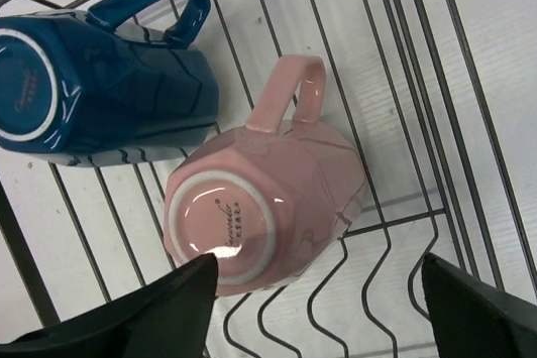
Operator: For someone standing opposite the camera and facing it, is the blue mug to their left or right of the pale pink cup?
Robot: Right.
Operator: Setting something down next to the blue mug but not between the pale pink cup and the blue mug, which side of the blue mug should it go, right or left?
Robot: Left.
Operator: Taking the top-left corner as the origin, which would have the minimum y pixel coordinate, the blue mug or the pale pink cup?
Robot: The blue mug.
